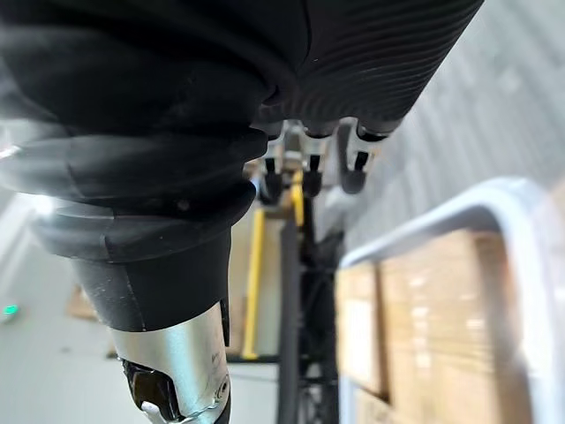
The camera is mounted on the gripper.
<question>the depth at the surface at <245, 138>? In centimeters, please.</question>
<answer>6.1</answer>
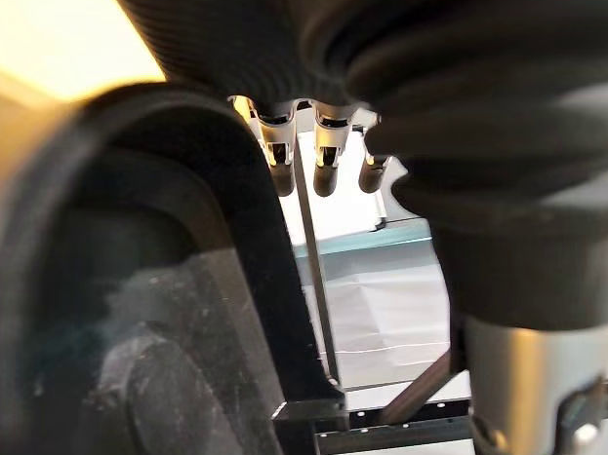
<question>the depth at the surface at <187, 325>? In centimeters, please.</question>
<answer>10.0</answer>
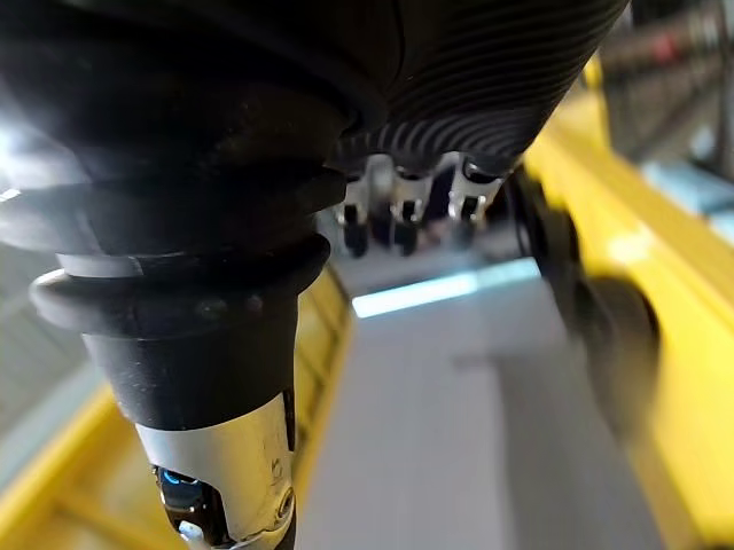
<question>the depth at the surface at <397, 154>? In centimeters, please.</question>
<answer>10.1</answer>
